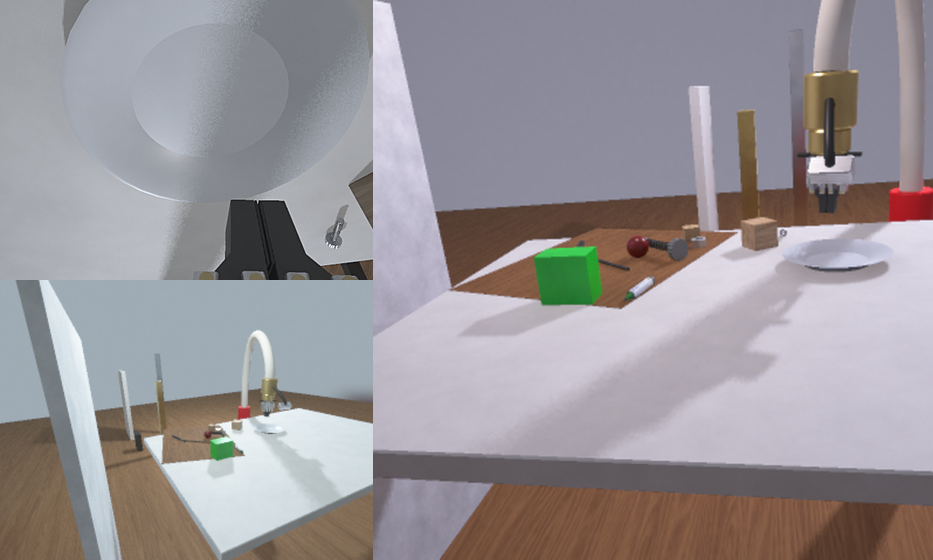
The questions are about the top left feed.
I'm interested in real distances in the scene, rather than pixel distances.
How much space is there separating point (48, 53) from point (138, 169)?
8.8 cm

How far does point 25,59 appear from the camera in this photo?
155 millimetres

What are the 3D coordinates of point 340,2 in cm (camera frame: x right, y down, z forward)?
(6.5, -5.8, 12.3)

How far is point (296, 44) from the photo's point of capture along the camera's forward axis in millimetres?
143

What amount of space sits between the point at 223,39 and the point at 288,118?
0.065 meters

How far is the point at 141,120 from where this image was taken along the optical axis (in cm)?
17.8

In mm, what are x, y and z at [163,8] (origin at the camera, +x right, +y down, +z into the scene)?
(-11, -59, 129)

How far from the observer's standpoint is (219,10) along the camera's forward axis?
0.133 meters

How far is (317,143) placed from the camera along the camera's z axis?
17.8 cm

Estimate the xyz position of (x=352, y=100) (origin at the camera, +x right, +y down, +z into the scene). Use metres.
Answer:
(0.089, -0.021, 0.156)

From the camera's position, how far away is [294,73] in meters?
0.156

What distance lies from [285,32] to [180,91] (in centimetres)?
6.2

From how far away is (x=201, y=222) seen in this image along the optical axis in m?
0.260

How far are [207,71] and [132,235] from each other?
0.618 ft

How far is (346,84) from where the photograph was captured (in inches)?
5.94

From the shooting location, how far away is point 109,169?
0.188 meters
